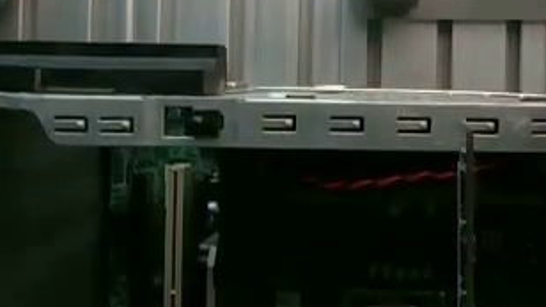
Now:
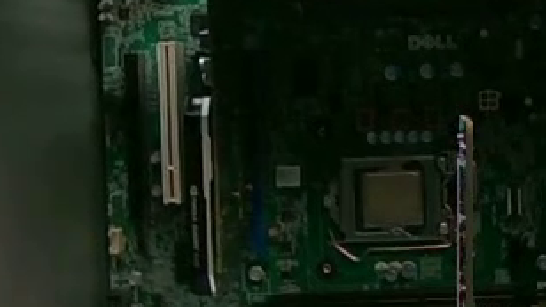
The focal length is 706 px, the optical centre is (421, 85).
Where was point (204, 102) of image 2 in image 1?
[211, 249]
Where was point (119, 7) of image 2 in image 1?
hidden
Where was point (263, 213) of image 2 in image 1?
out of view
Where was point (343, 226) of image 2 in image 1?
out of view
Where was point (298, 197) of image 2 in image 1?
out of view
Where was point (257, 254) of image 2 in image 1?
out of view
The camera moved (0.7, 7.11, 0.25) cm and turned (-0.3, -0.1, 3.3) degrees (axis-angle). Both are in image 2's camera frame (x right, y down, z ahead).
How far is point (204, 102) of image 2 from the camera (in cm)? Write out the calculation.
Match in image 1: (211, 249)
Lens distortion: small
Corrected for the turn = (211, 249) rotated by (0.3, 0.1, -3.3) degrees = (222, 257)
Parallax in y = 257 − 102 = 155 px
Pixels from centre = 257 − 85 = 172 px
Depth = (focal length × move down − pixels from centre × move ahead) / parallax = (706 × 7.11 − 172 × 0.25) / 155 = (5019.66 − 43) / 155 = 4976.66 / 155 = 32.1 cm
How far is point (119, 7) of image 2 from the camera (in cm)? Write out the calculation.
Match in image 1: hidden, so can't triangulate
Depth ≈ 38.2 cm
